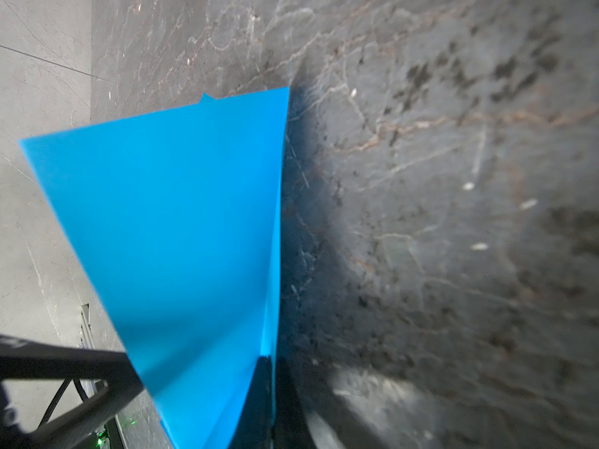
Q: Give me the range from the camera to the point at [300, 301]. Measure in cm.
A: about 9.7 cm
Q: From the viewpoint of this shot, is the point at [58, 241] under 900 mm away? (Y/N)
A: Y
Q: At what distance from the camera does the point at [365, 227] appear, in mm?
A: about 80 mm
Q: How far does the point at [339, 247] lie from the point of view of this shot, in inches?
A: about 3.4 in
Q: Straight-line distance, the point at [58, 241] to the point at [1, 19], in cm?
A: about 34.9 cm
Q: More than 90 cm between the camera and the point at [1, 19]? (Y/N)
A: N
